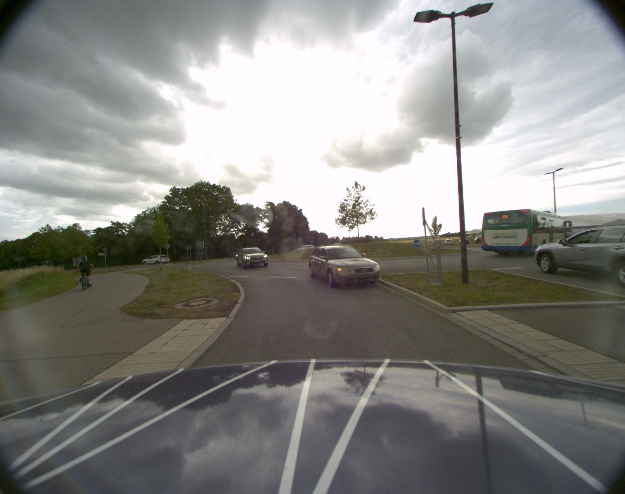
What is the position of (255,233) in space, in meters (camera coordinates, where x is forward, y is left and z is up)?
(52.69, 14.02, 3.72)

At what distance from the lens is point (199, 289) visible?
9.05 meters

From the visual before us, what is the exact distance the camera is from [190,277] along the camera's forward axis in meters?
13.2

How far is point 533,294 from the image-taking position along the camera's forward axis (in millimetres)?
5665

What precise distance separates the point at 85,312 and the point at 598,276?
14689 millimetres

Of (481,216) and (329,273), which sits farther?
(481,216)

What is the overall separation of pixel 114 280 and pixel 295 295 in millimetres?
14648

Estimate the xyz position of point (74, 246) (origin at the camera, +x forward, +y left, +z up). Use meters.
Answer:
(26.42, 28.82, 0.40)

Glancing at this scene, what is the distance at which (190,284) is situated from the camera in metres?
10.4

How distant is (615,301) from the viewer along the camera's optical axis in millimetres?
4693

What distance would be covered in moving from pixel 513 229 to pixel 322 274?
13174mm

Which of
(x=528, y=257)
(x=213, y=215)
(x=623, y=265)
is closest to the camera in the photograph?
(x=623, y=265)

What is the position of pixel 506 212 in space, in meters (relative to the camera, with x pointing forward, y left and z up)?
(13.74, -12.06, 2.33)

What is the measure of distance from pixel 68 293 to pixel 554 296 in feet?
60.8

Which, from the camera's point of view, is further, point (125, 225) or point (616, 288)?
point (125, 225)

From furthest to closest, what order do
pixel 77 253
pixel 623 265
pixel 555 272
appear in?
pixel 77 253 > pixel 555 272 > pixel 623 265

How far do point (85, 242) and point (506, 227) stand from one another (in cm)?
4220

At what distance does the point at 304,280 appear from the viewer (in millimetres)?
10286

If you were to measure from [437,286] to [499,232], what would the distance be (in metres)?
11.1

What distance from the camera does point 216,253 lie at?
49.9 m

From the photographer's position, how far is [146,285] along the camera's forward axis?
11272mm

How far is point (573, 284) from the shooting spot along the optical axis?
6702 mm

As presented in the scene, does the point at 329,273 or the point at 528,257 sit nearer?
the point at 329,273
